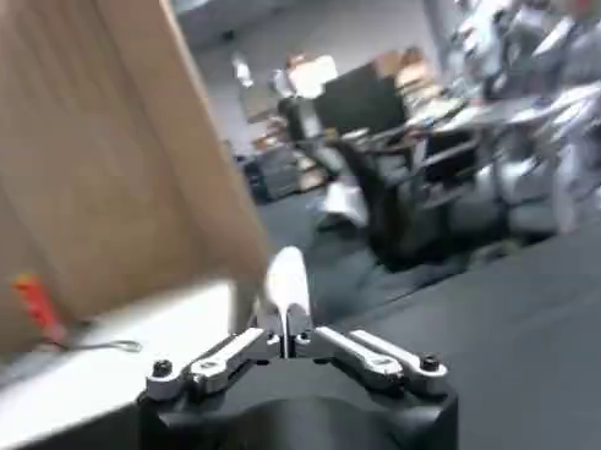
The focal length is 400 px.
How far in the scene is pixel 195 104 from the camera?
973 millimetres

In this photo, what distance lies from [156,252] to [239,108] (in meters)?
5.974

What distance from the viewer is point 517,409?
1.333ft

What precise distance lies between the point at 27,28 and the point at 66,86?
7.66 inches

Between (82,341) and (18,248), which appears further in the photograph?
(18,248)

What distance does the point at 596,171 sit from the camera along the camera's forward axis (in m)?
3.109

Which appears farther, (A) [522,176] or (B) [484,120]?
(A) [522,176]

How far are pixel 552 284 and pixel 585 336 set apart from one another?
11.8 cm

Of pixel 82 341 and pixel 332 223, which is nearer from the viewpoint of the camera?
pixel 82 341

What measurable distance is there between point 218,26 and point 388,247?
6.205 metres

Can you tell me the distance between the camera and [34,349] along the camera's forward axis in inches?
44.47

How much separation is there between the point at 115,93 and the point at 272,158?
5498 millimetres

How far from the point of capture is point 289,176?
22.113ft

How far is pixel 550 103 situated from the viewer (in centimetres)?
169.5

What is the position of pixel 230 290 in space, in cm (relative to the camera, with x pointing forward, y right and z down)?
(104.6, -18.5, 17.1)

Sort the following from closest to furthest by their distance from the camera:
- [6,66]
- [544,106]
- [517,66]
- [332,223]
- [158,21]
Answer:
[158,21]
[6,66]
[544,106]
[517,66]
[332,223]

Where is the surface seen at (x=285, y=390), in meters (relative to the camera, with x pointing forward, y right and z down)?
(0.545, -0.021, 0.224)

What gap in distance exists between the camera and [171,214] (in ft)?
4.543

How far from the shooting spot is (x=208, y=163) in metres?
1.084

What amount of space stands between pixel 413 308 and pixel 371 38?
7.265 meters

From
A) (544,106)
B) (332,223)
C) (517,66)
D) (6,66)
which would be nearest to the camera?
(6,66)

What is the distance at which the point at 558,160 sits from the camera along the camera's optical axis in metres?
1.815

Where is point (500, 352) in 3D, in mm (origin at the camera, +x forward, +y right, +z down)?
(484, 227, 147)
